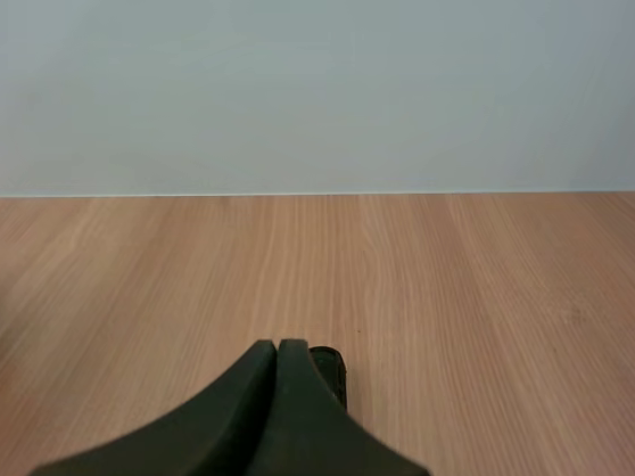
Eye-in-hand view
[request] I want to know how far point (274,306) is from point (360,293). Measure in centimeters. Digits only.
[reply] 6.2
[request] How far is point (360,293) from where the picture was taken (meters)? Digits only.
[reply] 0.320
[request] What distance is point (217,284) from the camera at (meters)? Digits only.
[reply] 0.335
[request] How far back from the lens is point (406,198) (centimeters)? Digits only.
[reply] 42.2
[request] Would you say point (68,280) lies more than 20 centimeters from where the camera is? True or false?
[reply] True
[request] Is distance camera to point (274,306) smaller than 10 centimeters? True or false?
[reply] False
